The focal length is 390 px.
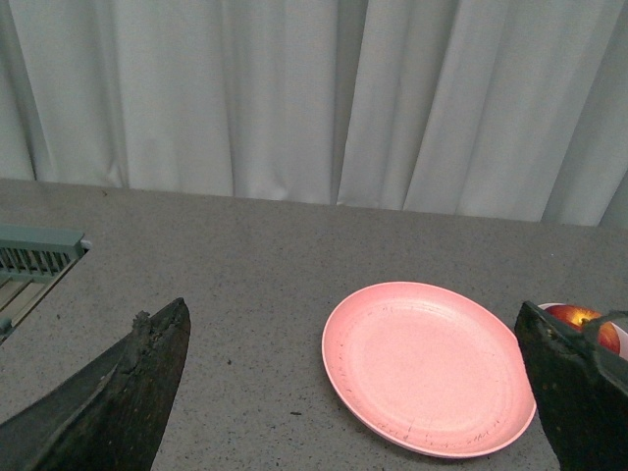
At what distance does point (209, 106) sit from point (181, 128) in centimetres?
6.9

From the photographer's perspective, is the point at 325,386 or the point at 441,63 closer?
the point at 325,386

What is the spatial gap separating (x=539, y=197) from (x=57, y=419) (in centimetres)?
81.2

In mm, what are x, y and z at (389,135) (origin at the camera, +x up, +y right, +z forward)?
(181, 130, 671)

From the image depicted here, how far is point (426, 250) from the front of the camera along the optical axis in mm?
638

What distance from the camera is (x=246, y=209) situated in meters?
0.713

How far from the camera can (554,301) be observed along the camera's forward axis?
0.550m

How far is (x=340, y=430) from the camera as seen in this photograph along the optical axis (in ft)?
1.212

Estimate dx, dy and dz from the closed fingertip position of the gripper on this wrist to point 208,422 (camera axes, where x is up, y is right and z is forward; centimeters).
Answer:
(-15.3, -11.0, 26.7)

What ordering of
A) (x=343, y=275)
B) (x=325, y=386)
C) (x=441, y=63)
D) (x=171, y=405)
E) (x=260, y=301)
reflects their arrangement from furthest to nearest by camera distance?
(x=441, y=63) > (x=343, y=275) > (x=260, y=301) > (x=325, y=386) > (x=171, y=405)

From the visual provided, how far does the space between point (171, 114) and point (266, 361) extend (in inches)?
18.48

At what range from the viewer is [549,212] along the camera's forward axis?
2.477 ft

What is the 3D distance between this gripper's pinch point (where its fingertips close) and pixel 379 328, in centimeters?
39.1

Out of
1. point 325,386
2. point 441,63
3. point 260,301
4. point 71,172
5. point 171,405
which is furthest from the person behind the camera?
point 71,172

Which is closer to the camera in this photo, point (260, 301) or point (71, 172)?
point (260, 301)

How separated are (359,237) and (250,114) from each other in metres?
0.282

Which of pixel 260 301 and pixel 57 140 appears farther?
pixel 57 140

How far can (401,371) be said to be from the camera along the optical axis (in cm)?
42.6

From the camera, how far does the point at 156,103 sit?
666 mm

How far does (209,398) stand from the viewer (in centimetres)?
38.9

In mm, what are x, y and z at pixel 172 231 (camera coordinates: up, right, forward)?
(17, -231, 641)

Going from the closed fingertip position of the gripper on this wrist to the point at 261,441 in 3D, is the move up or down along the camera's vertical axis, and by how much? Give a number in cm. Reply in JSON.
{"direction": "down", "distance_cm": 16.4}

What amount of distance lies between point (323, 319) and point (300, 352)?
0.062 metres

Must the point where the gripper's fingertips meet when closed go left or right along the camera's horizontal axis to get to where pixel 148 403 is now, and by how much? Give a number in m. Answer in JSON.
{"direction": "left", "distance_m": 0.044}

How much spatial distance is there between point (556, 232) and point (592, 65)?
0.282m

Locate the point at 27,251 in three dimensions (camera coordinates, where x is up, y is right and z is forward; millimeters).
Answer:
(-15, -440, 597)

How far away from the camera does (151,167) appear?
0.735 m
